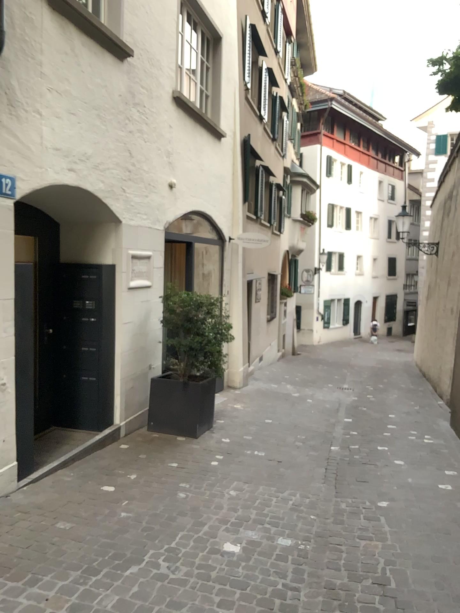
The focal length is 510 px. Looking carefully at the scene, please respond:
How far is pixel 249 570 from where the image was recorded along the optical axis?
9.66 feet

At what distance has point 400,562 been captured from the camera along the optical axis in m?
3.08

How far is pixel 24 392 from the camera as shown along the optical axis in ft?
12.9

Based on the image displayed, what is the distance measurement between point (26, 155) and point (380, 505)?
148 inches

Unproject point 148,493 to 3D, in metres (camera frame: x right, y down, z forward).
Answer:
(-0.63, 1.44, 3.91)

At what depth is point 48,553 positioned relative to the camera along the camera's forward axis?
2924 millimetres

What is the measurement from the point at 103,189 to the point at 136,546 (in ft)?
10.5

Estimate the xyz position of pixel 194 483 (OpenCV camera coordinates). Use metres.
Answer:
(-0.30, 1.46, 4.18)

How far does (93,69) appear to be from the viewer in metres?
4.63

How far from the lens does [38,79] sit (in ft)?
12.7

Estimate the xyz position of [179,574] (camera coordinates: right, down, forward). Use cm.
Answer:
(-28, 149, 282)

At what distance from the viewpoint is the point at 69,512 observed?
3.47 metres

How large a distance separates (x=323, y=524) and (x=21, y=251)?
2.96 metres

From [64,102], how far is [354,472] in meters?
4.06

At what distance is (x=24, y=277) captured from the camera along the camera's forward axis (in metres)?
3.89

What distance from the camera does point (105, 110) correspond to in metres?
4.86
